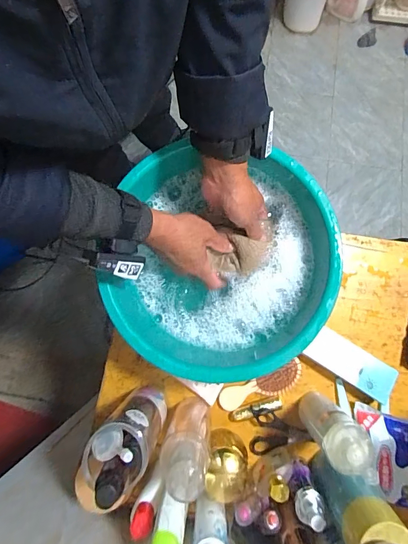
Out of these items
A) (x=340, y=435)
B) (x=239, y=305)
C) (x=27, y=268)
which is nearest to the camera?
(x=340, y=435)

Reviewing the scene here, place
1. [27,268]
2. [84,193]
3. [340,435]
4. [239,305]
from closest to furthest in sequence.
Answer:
1. [84,193]
2. [340,435]
3. [239,305]
4. [27,268]

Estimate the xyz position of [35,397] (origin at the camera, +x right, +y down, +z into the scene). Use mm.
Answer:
(-623, 426, 1476)

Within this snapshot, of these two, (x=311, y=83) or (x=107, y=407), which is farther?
(x=311, y=83)

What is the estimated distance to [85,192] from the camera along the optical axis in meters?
0.393

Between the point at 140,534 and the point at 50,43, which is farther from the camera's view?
the point at 140,534

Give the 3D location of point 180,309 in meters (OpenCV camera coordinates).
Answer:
(-0.036, 0.045, 0.578)

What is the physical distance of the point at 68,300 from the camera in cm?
151.8

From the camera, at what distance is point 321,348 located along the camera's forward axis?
599mm

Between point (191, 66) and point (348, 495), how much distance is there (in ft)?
1.715

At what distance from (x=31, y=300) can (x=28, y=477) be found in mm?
886

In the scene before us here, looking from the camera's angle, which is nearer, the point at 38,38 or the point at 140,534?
the point at 38,38

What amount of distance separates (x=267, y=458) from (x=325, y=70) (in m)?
1.585

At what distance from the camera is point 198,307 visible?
58.0 cm

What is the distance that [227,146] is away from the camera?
0.406m

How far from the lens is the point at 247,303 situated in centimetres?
56.3

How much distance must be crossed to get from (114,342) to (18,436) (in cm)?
153.5

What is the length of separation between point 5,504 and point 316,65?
176.3cm

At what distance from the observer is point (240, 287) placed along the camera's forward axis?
0.565 metres

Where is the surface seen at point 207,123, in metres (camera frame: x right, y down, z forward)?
(0.004, -0.177, 0.387)

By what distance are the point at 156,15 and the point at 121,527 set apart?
64.6cm

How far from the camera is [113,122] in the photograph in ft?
1.113

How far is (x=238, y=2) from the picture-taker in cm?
27.9
